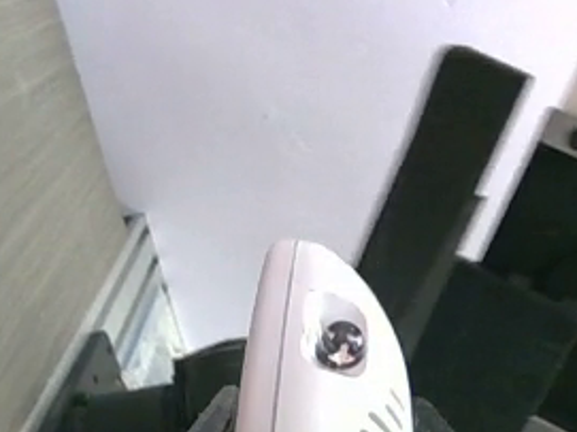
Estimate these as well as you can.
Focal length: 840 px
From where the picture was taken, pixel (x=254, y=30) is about 709 millimeters away.
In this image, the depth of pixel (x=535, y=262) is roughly 220 millimeters.
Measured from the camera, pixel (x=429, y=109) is 197 millimeters away.
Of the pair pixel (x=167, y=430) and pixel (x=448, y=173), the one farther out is pixel (x=167, y=430).
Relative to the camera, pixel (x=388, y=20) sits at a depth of 706 millimeters.
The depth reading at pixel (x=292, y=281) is 95 millimeters.
